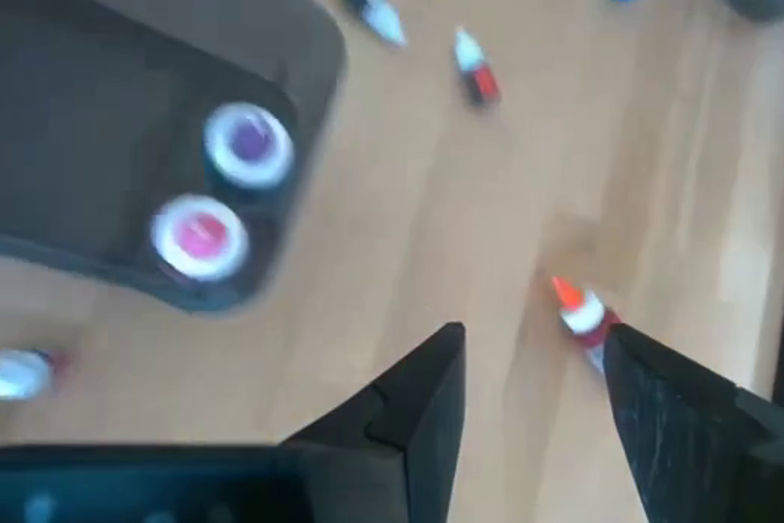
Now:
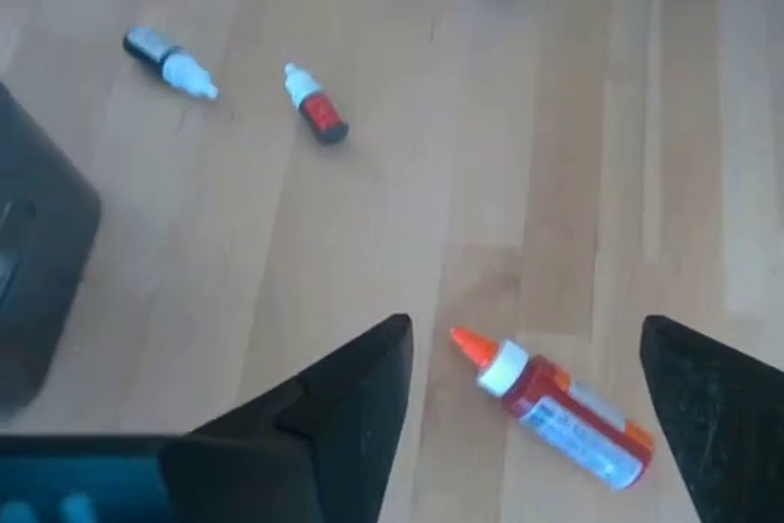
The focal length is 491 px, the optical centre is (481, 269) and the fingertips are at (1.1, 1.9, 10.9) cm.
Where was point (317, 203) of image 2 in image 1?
[464, 155]
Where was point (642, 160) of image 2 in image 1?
[684, 171]
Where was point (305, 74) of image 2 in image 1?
[474, 42]
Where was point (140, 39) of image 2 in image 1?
out of view
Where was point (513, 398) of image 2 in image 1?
[586, 334]
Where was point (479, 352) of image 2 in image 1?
[570, 297]
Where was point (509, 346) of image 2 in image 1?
[593, 296]
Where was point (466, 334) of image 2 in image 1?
[561, 281]
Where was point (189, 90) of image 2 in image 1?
[385, 33]
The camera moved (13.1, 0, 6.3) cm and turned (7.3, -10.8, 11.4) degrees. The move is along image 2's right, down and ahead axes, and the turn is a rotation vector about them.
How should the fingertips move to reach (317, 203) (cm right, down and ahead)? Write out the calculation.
In image 1: (464, 155)
Lens distortion: small
Corrected for the turn = (464, 155) rotated by (-7.3, 10.8, -11.4) degrees = (540, 215)
Parallax in x = 540 − 317 = 223 px
Pixels from centre = 540 − 481 = 59 px
Depth = (focal length × move right − pixels from centre × move ahead) / parallax = (491 × 13.1 − 59 × 6.3) / 223 = (6432.1 − 371.7) / 223 = 6060.4 / 223 = 27.2 cm
Right of the camera = (x − centre x) × depth / focal length = (317 − 481) × 27.2 / 491 = -9.1 cm
Down from the camera = (y − centre y) × depth / focal length = (203 − 269) × 27.2 / 491 = -3.7 cm
From the fingertips = (right, down, depth) − fingertips = (-9.1, -3.7, 27.2) − (1.1, 1.9, 10.9) = (-10.2, -5.6, 16.3) cm
Would closing now pinch that exact spot? no
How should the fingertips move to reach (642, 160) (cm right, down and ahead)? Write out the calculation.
In image 1: (684, 171)
Lens distortion: small
Corrected for the turn = (684, 171) rotated by (-7.3, 10.8, -11.4) degrees = (776, 178)
Parallax in x = 776 − 642 = 134 px
Pixels from centre = 776 − 481 = 295 px
Depth = (focal length × move right − pixels from centre × move ahead) / parallax = (491 × 13.1 − 295 × 6.3) / 134 = (6432.1 − 1858.5) / 134 = 4573.6 / 134 = 34.1 cm
Right of the camera = (x − centre x) × depth / focal length = (642 − 481) × 34.1 / 491 = 11.2 cm
Down from the camera = (y − centre y) × depth / focal length = (160 − 269) × 34.1 / 491 = -7.6 cm
From the fingertips = (right, down, depth) − fingertips = (11.2, -7.6, 34.1) − (1.1, 1.9, 10.9) = (10.1, -9.5, 23.2) cm
Would closing now pinch that exact spot? no
